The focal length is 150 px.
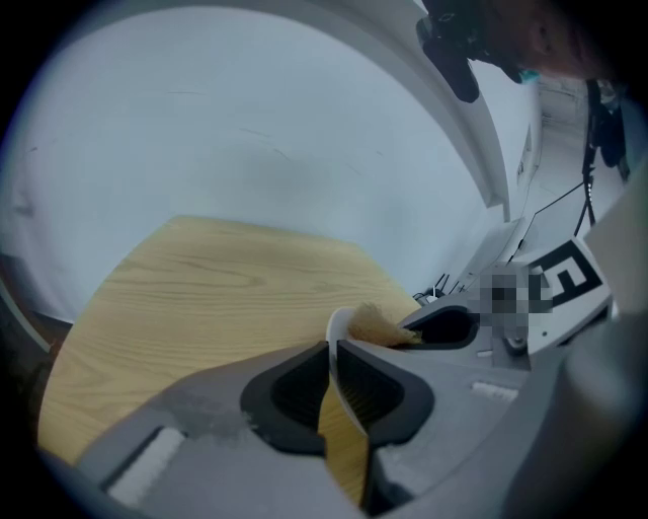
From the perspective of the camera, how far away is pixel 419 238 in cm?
67.6

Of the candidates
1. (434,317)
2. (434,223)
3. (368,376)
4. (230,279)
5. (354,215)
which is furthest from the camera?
(434,223)

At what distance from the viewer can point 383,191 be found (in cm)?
47.4

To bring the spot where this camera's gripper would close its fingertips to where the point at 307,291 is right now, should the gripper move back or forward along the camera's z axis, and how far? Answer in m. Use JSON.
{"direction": "forward", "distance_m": 0.131}

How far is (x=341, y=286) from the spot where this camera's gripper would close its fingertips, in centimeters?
17.4

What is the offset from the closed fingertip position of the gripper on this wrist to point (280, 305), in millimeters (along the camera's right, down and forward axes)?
(-69, 7, 89)

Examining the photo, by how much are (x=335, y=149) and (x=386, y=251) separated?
0.443m

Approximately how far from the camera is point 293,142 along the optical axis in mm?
311

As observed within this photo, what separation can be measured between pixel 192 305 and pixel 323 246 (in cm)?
31.5

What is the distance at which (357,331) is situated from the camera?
0.139 m

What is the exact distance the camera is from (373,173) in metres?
0.430

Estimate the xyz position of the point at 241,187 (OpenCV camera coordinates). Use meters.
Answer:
(-0.205, -0.182, 0.322)

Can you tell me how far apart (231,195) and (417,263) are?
888 millimetres

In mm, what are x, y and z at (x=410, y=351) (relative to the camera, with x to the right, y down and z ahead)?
(76, 80, 115)

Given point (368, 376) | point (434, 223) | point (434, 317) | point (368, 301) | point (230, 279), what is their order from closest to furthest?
point (368, 376) < point (434, 317) < point (230, 279) < point (368, 301) < point (434, 223)

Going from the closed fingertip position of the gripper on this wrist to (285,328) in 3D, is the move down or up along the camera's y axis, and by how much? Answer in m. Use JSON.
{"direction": "down", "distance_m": 0.028}

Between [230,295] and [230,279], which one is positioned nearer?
[230,295]

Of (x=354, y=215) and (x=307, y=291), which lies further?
(x=354, y=215)

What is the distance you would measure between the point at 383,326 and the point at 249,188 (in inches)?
15.59

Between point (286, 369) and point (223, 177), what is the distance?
1.332 feet

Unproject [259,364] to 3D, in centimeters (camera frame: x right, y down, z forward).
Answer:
(-3.3, 5.2, 6.4)

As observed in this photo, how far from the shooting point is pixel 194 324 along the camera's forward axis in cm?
12.9

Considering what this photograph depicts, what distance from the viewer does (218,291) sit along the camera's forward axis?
17.7cm

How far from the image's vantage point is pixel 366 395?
65mm

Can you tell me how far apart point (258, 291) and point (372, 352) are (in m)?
0.176

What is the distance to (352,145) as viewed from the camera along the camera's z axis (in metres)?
0.361

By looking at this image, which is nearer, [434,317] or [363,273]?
[434,317]
